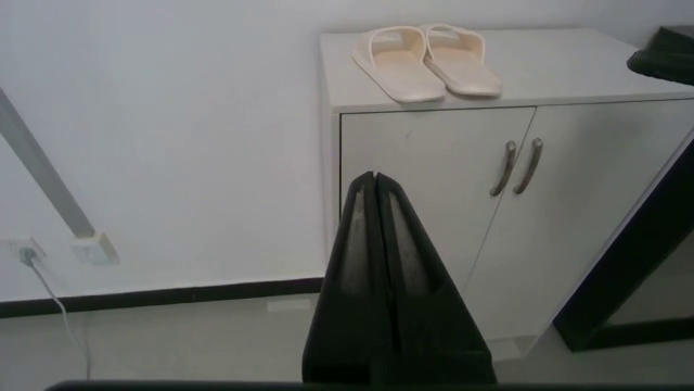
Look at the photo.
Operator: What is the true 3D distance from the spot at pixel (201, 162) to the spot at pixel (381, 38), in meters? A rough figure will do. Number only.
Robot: 0.45
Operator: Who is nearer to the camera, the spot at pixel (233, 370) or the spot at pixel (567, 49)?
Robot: spot at pixel (567, 49)
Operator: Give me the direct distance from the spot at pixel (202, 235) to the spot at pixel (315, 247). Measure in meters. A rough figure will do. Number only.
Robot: 0.28
